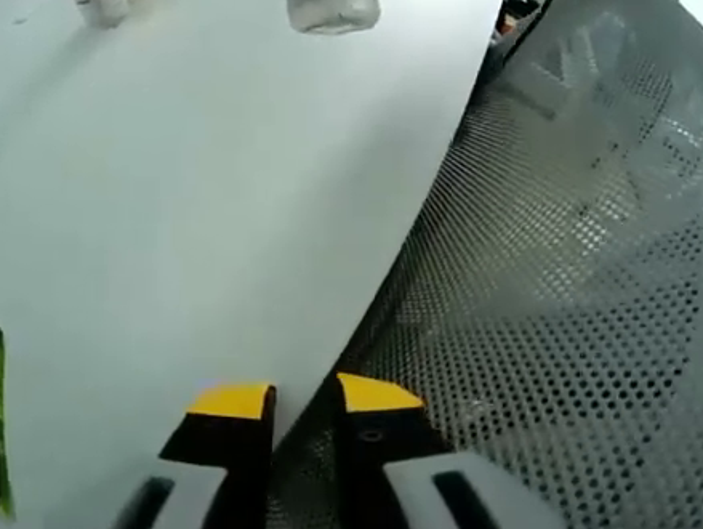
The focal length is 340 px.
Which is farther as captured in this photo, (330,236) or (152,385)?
(330,236)

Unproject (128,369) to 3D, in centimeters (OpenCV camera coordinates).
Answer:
(-9.4, 4.9, 11.9)

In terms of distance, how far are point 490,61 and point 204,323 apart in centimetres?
29.4

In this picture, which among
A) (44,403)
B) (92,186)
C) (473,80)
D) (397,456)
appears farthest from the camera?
(473,80)

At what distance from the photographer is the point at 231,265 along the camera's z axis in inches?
5.66

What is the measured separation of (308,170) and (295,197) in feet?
0.058

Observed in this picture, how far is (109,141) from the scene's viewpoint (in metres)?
0.156

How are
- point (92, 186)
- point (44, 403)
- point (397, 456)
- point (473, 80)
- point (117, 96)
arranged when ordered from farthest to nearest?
point (473, 80), point (117, 96), point (92, 186), point (44, 403), point (397, 456)

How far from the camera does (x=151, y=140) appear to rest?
0.525 ft

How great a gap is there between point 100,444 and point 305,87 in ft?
0.746

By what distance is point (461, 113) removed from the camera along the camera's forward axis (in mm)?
199

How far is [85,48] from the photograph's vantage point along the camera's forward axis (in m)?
0.185

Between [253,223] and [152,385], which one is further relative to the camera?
[253,223]

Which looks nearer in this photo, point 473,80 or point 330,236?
point 330,236

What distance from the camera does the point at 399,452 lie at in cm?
7.6

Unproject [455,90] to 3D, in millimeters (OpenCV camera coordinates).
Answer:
(77, -118, 207)

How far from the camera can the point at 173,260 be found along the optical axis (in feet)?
0.459

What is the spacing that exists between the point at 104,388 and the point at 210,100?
0.565ft

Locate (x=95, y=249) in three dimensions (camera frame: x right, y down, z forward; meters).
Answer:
(-0.127, -0.004, 0.134)

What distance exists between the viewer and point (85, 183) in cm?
14.4

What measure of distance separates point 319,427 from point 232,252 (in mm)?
86

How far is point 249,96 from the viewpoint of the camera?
179 millimetres

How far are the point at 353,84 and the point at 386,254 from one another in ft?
0.382
